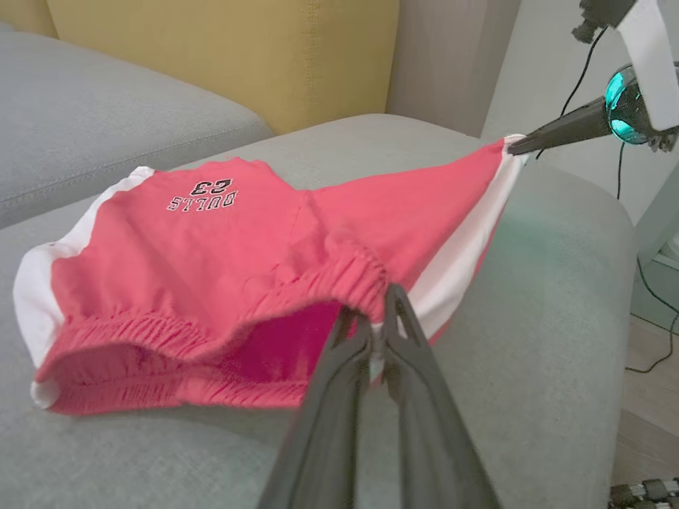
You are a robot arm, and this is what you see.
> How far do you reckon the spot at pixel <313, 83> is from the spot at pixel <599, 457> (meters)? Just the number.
0.704
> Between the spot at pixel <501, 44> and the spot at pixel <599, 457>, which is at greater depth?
spot at pixel <501, 44>
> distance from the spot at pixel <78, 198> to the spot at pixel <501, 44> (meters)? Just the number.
0.911
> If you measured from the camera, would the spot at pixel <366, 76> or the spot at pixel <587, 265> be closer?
spot at pixel <587, 265>
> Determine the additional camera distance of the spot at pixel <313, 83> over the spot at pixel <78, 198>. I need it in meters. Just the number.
0.197
